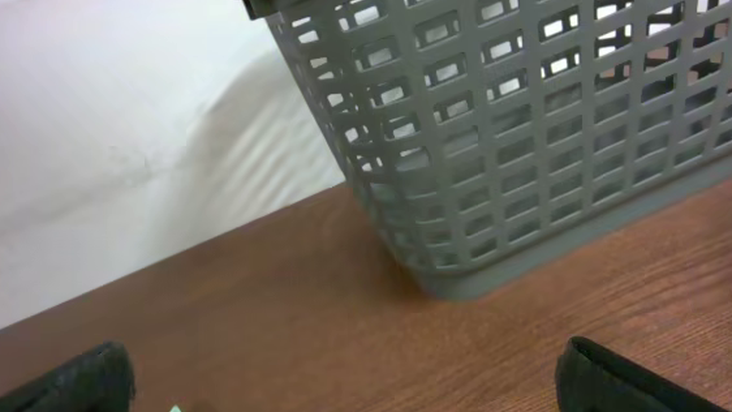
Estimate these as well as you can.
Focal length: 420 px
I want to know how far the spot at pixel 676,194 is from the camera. 35.9 centimeters
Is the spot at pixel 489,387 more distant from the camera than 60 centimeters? No
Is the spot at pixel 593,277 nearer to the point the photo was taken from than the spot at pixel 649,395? No
